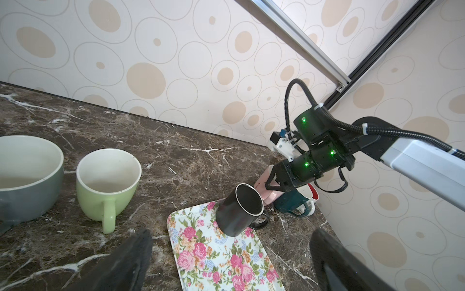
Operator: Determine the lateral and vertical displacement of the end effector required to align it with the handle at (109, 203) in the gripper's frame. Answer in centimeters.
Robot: left by 16.9cm and down by 8.3cm
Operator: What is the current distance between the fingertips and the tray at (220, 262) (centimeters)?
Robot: 30.7cm
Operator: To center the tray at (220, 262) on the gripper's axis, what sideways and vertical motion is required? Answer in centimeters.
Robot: left by 1.9cm and down by 27.2cm
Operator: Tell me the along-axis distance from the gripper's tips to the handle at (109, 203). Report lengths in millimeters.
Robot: 111mm
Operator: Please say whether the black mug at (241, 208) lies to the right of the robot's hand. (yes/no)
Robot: yes
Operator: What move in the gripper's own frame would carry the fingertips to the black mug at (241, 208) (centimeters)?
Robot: right by 2.6cm, down by 17.9cm and forward by 19.2cm
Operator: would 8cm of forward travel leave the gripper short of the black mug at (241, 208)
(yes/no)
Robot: yes
